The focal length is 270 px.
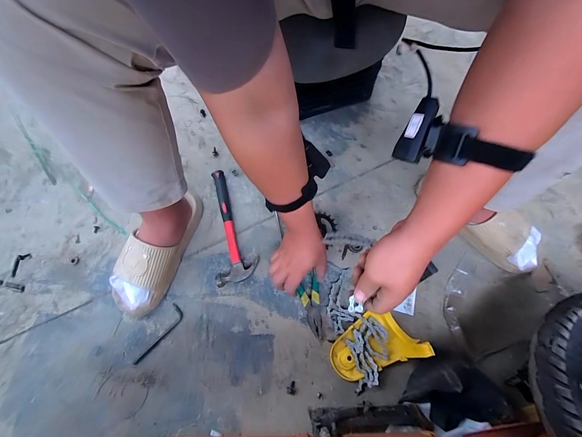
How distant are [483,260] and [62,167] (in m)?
1.049

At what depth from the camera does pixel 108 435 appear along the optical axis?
1.571 feet

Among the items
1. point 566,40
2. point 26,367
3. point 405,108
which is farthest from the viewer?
point 405,108

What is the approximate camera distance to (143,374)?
1.689 ft

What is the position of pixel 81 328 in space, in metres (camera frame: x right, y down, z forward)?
(-0.432, 0.226, 0.547)

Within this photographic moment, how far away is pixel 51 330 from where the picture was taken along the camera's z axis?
544mm

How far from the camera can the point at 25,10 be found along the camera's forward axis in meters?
0.179

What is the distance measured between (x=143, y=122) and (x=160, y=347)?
0.440 meters

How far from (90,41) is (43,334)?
1.996ft

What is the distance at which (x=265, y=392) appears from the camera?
503mm

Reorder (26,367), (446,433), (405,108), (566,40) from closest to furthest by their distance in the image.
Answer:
1. (566,40)
2. (446,433)
3. (26,367)
4. (405,108)

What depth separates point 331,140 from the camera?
27.77 inches

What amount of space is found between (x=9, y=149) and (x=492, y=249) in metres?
1.221

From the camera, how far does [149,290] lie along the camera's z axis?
540 millimetres

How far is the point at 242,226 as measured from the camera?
63.1cm

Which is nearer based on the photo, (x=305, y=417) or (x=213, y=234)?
(x=305, y=417)

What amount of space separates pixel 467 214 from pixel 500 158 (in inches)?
2.29

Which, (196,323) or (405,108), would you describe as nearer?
(196,323)

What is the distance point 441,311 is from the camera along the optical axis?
556mm

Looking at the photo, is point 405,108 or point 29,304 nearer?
point 29,304

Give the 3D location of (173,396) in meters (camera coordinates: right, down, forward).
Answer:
(-0.221, 0.336, 0.504)

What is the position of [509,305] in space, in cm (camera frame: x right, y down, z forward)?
(45.5, 18.0, 56.5)

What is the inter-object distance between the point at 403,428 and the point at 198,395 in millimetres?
374
